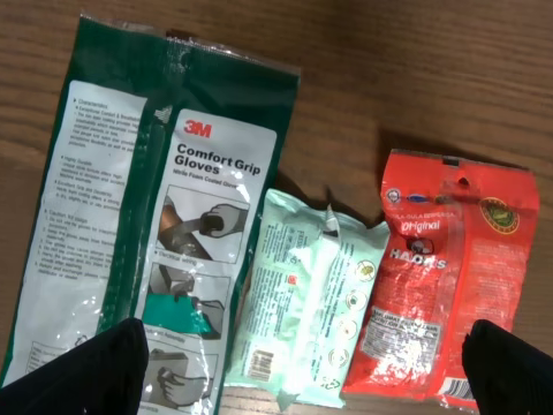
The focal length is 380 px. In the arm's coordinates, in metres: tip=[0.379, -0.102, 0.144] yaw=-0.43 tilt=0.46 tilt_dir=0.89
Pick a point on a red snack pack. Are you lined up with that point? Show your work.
Red snack pack: pixel (460, 203)
Spot straight below the gripper: (275, 261)
Error right in the picture ≈ 0.114 m
Error up in the picture ≈ 0.037 m
Picture right, in the arm's axes = (cos(yaw), sin(yaw)) = (cos(-0.43), sin(-0.43)) = (0.909, -0.417)
Picture up, in the arm's axes = (-sin(yaw), cos(yaw)) = (0.417, 0.909)
Move = error right × picture right + error up × picture up = 0.114 × (0.909, -0.417) + 0.037 × (0.417, 0.909) = (0.119, -0.014) m
Target = tip + move = (0.379, -0.102) + (0.119, -0.014) = (0.498, -0.116) m
Length of the move = √(0.119² + (-0.014)²) = 0.120 m
Lined up (within 0.02 m)? 0.120 ≥ 0.02, so no
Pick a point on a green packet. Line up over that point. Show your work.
Green packet: pixel (319, 251)
Spot straight below the gripper: (275, 261)
Error right in the picture ≈ 0.027 m
Error up in the picture ≈ 0.007 m
Picture right, in the arm's axes = (cos(yaw), sin(yaw)) = (cos(-0.43), sin(-0.43)) = (0.909, -0.417)
Picture up, in the arm's axes = (-sin(yaw), cos(yaw)) = (0.417, 0.909)
Move = error right × picture right + error up × picture up = 0.027 × (0.909, -0.417) + 0.007 × (0.417, 0.909) = (0.027, -0.005) m
Target = tip + move = (0.379, -0.102) + (0.027, -0.005) = (0.406, -0.107) m
Length of the move = √(0.027² + (-0.005)²) = 0.027 m
Already lined up (within 0.02 m)? 0.027 ≥ 0.02, so no
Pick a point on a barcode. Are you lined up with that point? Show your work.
Barcode: pixel (260, 363)
Spot straight below the gripper: (275, 261)
Error right in the picture ≈ -0.007 m
Error up in the picture ≈ -0.063 m
Picture right, in the arm's axes = (cos(yaw), sin(yaw)) = (cos(-0.43), sin(-0.43)) = (0.909, -0.417)
Picture up, in the arm's axes = (-sin(yaw), cos(yaw)) = (0.417, 0.909)
Move = error right × picture right + error up × picture up = -0.007 × (0.909, -0.417) + (-0.063) × (0.417, 0.909) = (-0.033, -0.054) m
Target = tip + move = (0.379, -0.102) + (-0.033, -0.054) = (0.346, -0.156) m
Length of the move = √((-0.033)² + (-0.054)²) = 0.063 m
Lined up (within 0.02 m)? 0.063 ≥ 0.02, so no
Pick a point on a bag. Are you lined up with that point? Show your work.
Bag: pixel (176, 107)
Spot straight below the gripper: (275, 261)
Error right in the picture ≈ -0.060 m
Error up in the picture ≈ 0.092 m
Picture right, in the arm's axes = (cos(yaw), sin(yaw)) = (cos(-0.43), sin(-0.43)) = (0.909, -0.417)
Picture up, in the arm's axes = (-sin(yaw), cos(yaw)) = (0.417, 0.909)
Move = error right × picture right + error up × picture up = -0.060 × (0.909, -0.417) + 0.092 × (0.417, 0.909) = (-0.016, 0.109) m
Target = tip + move = (0.379, -0.102) + (-0.016, 0.109) = (0.363, 0.007) m
Length of the move = √((-0.016)² + 0.109²) = 0.110 m
Lined up (within 0.02 m)? 0.110 ≥ 0.02, so no
